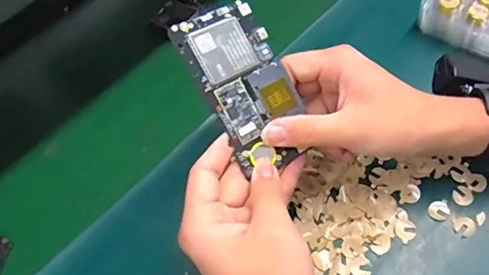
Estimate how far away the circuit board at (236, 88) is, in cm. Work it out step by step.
Opposite edges: (195, 8), (283, 168)
True size ≈ 13.6 cm
Size in pixels = sqrt((283 - 195)^2 + (168 - 8)^2) = 183 px
Focal length ≈ 460 px
Depth = focal length * true size / size in pixels = 460 * 13.6 / 183 = 34.2 cm
